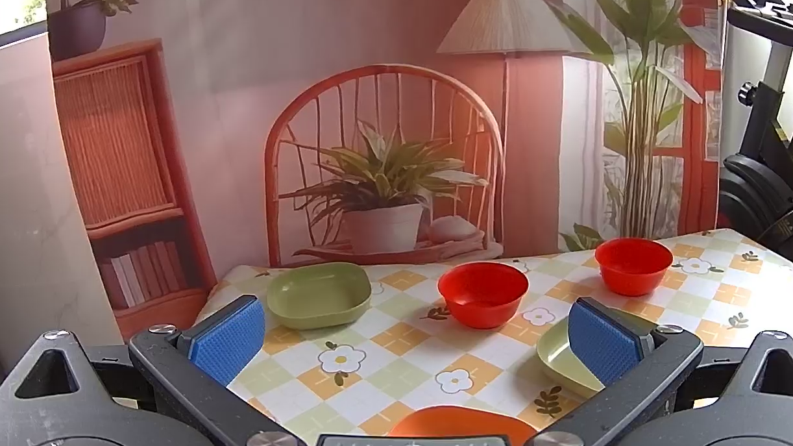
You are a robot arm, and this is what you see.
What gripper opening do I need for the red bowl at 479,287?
about 0.110 m
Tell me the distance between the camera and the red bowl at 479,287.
about 0.666 m
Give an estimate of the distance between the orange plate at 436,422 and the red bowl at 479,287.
about 0.264 m
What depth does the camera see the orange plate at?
about 0.426 m
